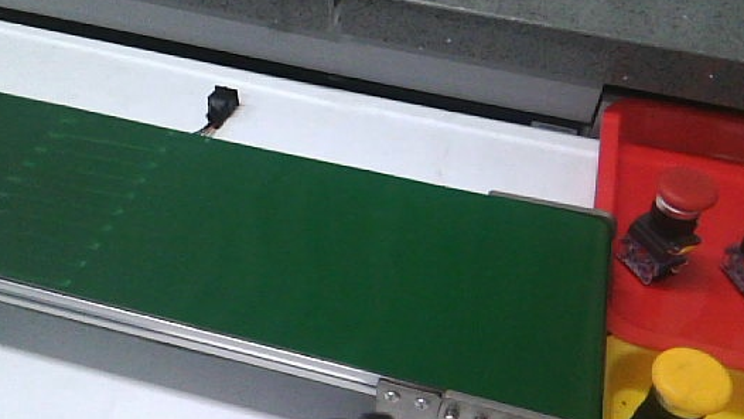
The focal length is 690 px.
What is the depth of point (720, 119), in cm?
54.4
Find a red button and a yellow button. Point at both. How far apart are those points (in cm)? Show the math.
Red button: pixel (686, 188), depth ~ 43.2 cm
Yellow button: pixel (692, 382), depth ~ 34.3 cm
Difference in the image plane ~ 11.4 cm
Depth difference = 43.2 - 34.3 = 8.9 cm
Distance = sqrt(difference in the image plane**2 + depth difference**2) = sqrt(11.4**2 + 8.9**2) = 14.5 cm
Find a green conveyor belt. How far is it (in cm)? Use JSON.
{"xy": [396, 278], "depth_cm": 39.1}
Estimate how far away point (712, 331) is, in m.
0.45
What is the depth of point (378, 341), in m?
0.36
